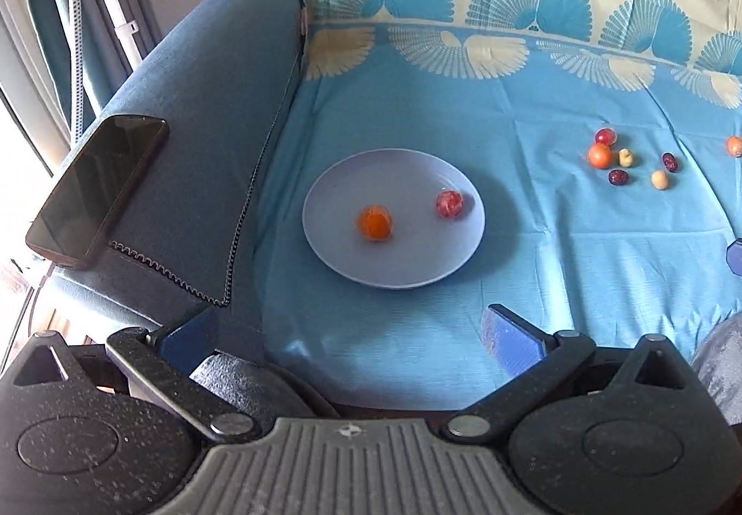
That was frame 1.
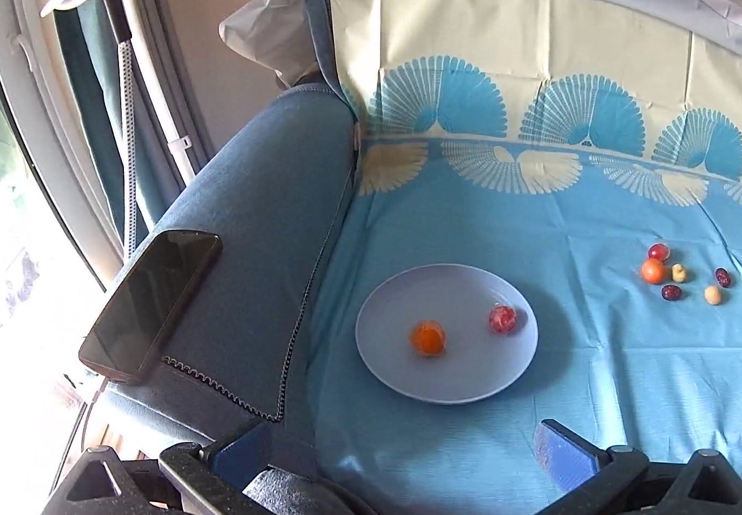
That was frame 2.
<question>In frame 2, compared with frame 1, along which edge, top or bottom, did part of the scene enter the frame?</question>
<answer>Top</answer>
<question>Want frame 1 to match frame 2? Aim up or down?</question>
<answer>Up</answer>
